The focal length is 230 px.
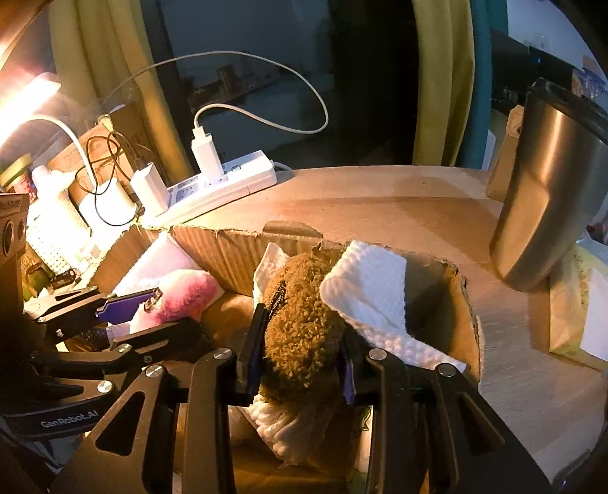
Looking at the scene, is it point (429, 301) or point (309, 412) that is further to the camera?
point (429, 301)

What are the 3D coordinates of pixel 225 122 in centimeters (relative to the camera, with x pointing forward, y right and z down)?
(50.8, -18.9, -32.0)

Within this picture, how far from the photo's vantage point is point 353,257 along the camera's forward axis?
0.304ft

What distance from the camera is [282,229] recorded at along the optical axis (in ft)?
0.415

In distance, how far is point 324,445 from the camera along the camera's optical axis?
0.101 metres

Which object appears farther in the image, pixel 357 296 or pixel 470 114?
pixel 470 114

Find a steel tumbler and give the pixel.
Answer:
(551, 198)

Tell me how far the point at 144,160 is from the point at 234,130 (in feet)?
1.175

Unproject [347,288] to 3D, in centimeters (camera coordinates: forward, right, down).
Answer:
(8.4, 1.7, 1.5)

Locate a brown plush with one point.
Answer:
(304, 334)

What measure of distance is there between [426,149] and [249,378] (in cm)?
76.3

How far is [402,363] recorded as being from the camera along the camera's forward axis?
6.8 centimetres

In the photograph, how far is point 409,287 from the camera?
0.116 metres

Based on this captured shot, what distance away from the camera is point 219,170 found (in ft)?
0.921

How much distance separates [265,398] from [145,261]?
0.134 metres

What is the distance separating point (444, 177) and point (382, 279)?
0.822ft

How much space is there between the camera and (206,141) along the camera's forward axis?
9.90 inches

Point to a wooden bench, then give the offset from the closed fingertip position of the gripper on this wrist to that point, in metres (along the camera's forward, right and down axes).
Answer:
[380, 198], offset (0.118, 0.089, -0.093)

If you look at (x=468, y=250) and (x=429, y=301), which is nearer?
(x=429, y=301)

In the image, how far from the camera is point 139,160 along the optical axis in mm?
225
